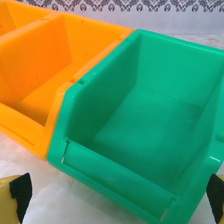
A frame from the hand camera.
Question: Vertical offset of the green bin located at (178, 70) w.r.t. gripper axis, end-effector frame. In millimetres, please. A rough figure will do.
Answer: Up by 21 mm.

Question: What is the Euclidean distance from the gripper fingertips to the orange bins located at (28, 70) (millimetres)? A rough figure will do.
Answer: 214 mm.

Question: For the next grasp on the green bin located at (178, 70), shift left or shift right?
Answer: Right.

